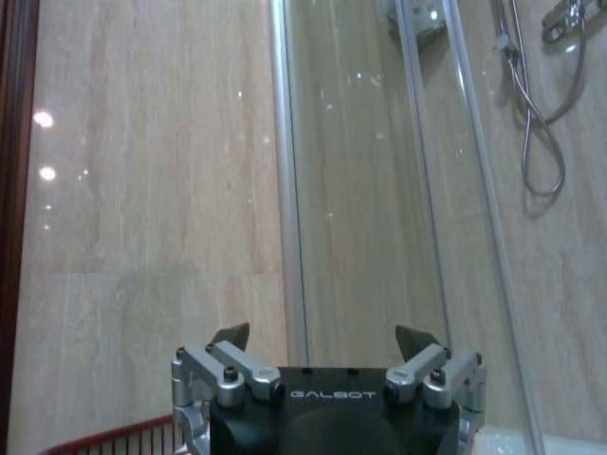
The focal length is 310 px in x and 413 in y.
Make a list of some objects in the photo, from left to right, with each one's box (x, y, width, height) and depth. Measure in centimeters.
1. dark wooden door frame: [0, 0, 39, 455], 51.4 cm
2. glass shower door: [285, 0, 163, 367], 62.4 cm
3. metal shower hose: [499, 0, 87, 199], 116.1 cm

